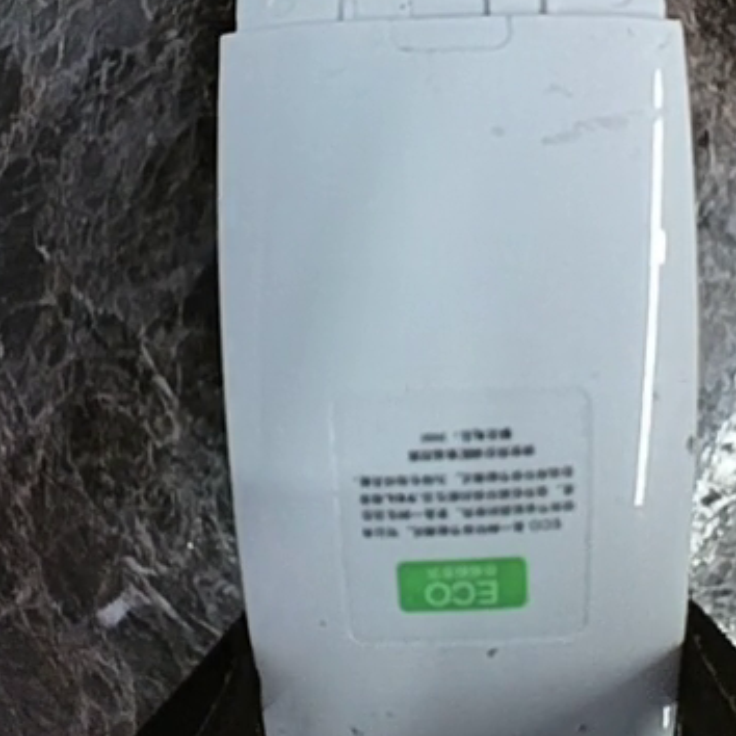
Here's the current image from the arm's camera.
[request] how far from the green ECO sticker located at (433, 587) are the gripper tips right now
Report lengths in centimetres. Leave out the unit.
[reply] 2.4
